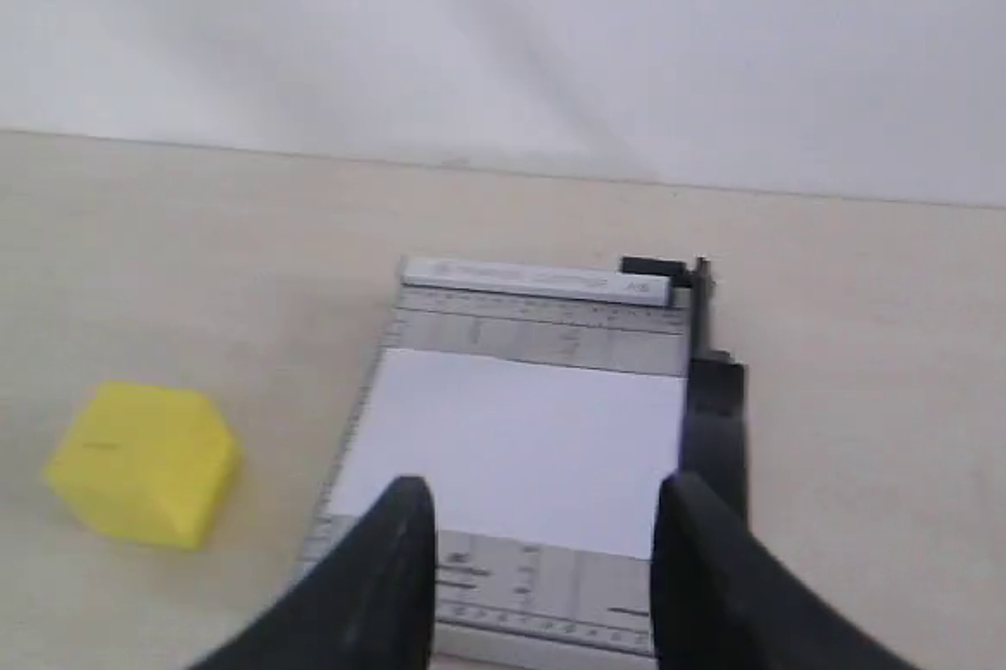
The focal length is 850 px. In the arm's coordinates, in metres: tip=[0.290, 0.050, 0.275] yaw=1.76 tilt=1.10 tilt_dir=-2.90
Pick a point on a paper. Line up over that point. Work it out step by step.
Paper: at (511, 448)
Going straight down, the gripper lands: below the image
Offset right in the image ≈ -0.039 m
Offset up in the image ≈ 0.186 m
Image right, in the arm's axes = (cos(yaw), sin(yaw)) = (cos(1.76), sin(1.76)) = (-0.188, 0.982)
Image up, in the arm's axes = (-sin(yaw), cos(yaw)) = (-0.982, -0.188)
Move = offset right × image right + offset up × image up = -0.039 × (-0.188, 0.982) + 0.186 × (-0.982, -0.188) = (-0.175, -0.073) m
New position = tip + move = (0.290, 0.050) + (-0.175, -0.073) = (0.115, -0.023) m
Distance to move = √((-0.175)² + (-0.073)²) = 0.190 m
Lined up already (within 0.02 m)? 0.190 ≥ 0.02, so no
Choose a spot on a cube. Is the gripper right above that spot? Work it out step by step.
Cube: at (142, 461)
Going straight down, the gripper lands: below the image
Offset right in the image ≈ -0.220 m
Offset up in the image ≈ 0.175 m
Image right, in the arm's axes = (cos(yaw), sin(yaw)) = (cos(1.76), sin(1.76)) = (-0.188, 0.982)
Image up, in the arm's axes = (-sin(yaw), cos(yaw)) = (-0.982, -0.188)
Move = offset right × image right + offset up × image up = -0.220 × (-0.188, 0.982) + 0.175 × (-0.982, -0.188) = (-0.130, -0.249) m
New position = tip + move = (0.290, 0.050) + (-0.130, -0.249) = (0.160, -0.199) m
Distance to move = √((-0.130)² + (-0.249)²) = 0.281 m
Lined up (within 0.02 m)? 0.281 ≥ 0.02, so no
